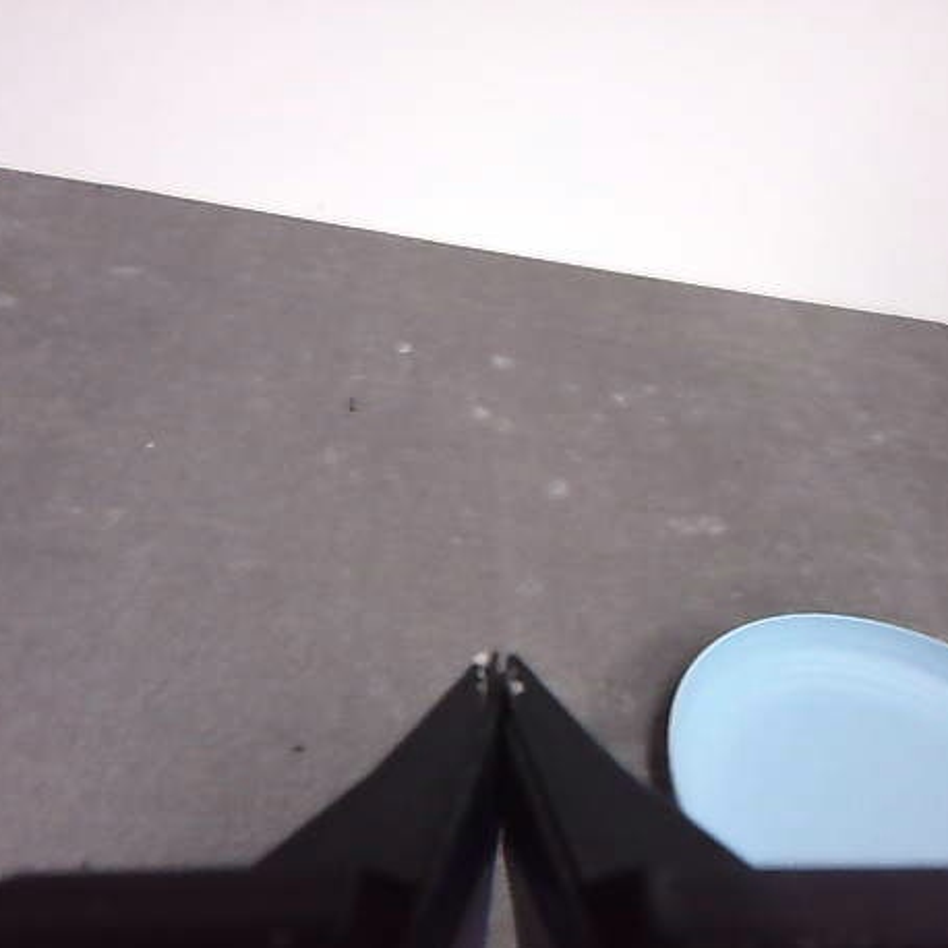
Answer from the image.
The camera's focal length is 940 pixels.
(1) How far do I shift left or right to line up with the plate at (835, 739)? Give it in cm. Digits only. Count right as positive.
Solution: 14.0
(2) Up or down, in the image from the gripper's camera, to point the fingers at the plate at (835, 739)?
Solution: down
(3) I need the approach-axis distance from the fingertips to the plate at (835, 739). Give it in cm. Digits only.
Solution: 21.9
